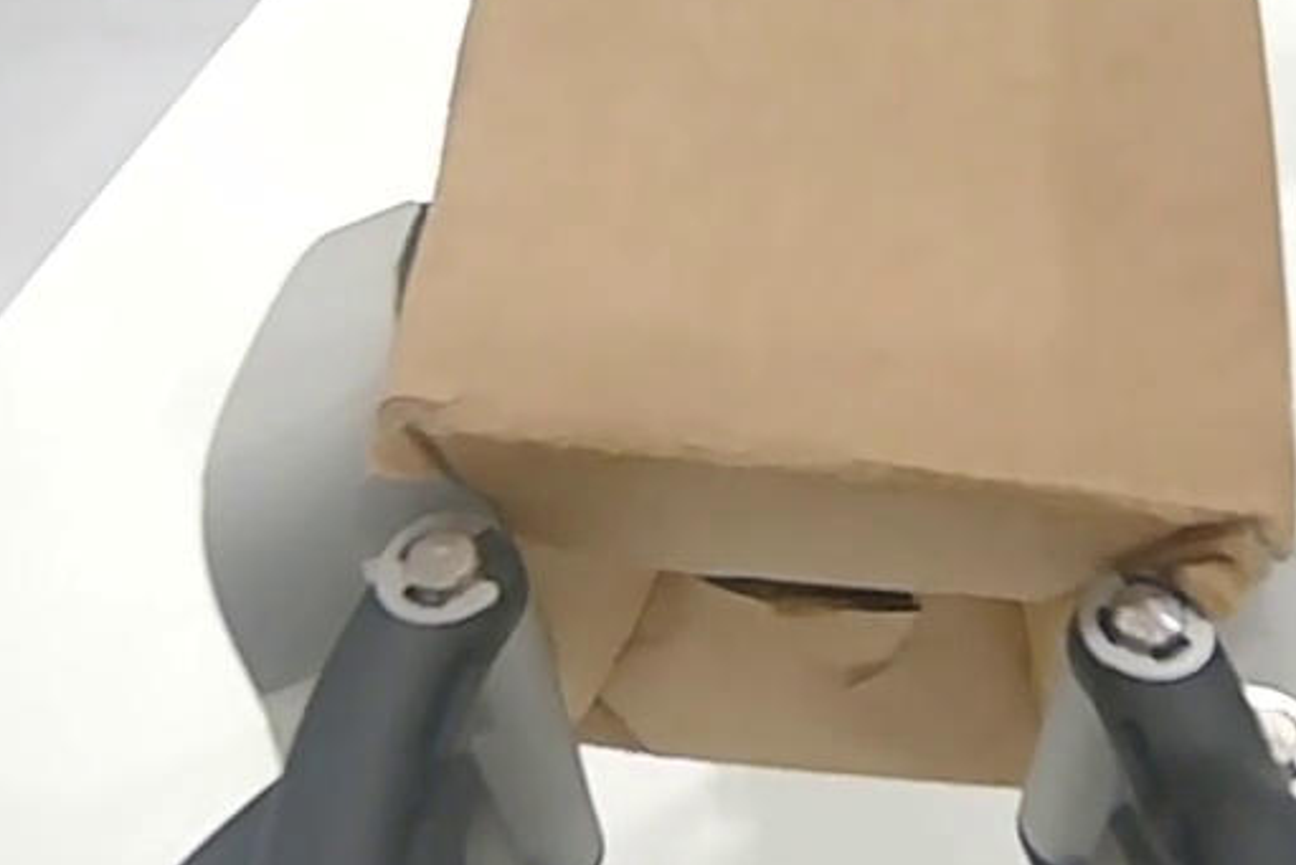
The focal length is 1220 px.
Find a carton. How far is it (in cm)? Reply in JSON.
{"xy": [848, 186], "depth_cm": 9.5}
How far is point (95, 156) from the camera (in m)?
1.56
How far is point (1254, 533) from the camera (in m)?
0.09
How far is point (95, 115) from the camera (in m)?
1.63
